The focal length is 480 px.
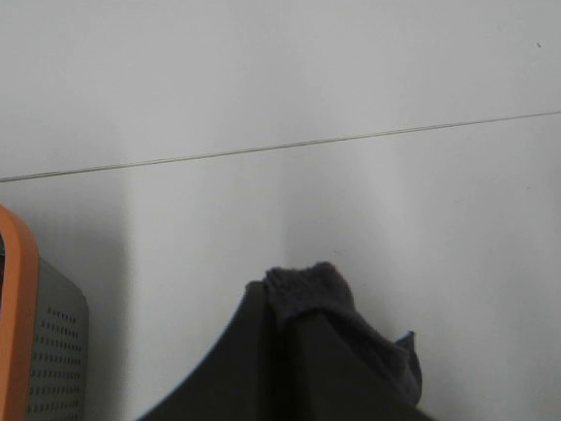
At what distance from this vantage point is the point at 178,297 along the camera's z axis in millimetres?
469

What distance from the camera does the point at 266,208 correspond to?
0.508 m

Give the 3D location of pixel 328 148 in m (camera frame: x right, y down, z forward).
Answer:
(0.055, -0.069, 0.537)

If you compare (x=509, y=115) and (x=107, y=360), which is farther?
(x=509, y=115)

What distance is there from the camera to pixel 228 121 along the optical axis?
0.540 metres

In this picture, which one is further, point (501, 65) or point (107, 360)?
point (501, 65)

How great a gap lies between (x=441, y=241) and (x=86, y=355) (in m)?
0.363

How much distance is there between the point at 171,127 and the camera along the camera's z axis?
533mm

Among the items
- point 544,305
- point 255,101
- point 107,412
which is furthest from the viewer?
point 255,101

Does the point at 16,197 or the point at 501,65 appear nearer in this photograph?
the point at 16,197

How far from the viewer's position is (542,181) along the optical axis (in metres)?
0.541

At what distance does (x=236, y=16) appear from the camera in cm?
59.2

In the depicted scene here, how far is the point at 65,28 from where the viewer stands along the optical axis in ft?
1.863

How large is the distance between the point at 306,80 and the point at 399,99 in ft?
0.369

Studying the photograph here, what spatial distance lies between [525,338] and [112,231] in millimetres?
422

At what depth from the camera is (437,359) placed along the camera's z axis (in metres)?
0.466

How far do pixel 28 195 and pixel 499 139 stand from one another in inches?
20.50

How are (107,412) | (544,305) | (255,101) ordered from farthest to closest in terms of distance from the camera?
(255,101)
(544,305)
(107,412)

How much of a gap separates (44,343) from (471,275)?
393 millimetres

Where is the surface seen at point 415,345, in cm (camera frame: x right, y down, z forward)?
(12.8, 12.8, 46.6)

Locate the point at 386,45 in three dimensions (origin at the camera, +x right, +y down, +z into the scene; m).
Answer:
(0.132, -0.206, 0.592)

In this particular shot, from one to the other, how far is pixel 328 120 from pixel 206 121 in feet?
0.460

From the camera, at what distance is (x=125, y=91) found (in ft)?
1.786
